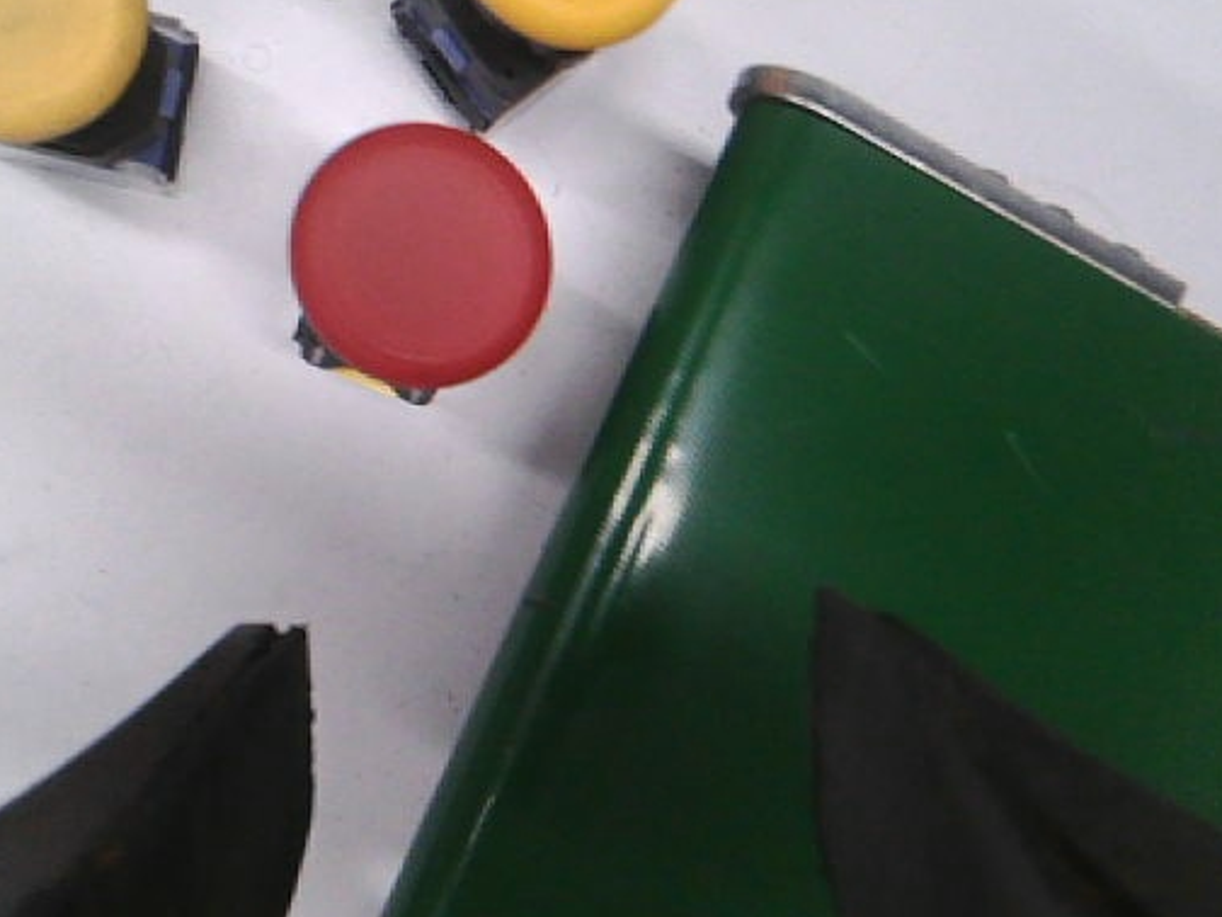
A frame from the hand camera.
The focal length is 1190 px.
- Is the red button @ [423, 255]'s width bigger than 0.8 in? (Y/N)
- Y
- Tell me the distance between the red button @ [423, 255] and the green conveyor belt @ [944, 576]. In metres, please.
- 0.101 m
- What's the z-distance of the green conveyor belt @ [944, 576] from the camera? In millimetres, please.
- 199 mm
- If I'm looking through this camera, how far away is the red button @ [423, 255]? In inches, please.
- 6.8 in
